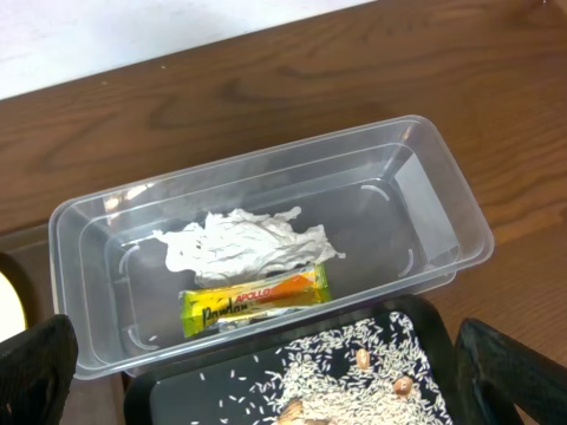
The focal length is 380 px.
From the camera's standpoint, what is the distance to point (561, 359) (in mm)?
372

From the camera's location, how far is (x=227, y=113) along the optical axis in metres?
0.45

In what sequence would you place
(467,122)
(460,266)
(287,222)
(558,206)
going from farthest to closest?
(467,122) > (558,206) > (287,222) > (460,266)

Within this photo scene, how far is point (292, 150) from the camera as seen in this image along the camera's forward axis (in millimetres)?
326

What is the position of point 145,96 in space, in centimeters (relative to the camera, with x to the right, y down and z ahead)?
(-16.6, -14.0, 45.1)

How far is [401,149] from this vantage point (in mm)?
366

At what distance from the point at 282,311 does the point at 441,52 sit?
396 millimetres

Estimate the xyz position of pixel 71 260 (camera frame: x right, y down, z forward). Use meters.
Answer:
(-0.161, 0.036, 0.281)

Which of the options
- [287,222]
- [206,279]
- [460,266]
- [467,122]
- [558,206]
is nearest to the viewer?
[460,266]

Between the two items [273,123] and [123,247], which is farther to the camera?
[273,123]

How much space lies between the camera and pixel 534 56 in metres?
0.51

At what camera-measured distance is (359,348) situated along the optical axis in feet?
1.18

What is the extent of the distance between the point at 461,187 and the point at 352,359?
178 mm

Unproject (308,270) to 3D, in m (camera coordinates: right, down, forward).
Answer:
(0.023, 0.054, 0.358)

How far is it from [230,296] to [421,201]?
19.5cm

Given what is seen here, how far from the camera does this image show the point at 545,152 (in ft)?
1.50

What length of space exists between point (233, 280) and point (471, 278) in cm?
23.9

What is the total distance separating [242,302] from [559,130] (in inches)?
16.68

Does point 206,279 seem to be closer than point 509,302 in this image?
Yes

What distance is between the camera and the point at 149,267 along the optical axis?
367 millimetres

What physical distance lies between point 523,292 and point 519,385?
390 millimetres

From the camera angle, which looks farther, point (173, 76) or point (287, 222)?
point (173, 76)

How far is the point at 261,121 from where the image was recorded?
1.468ft
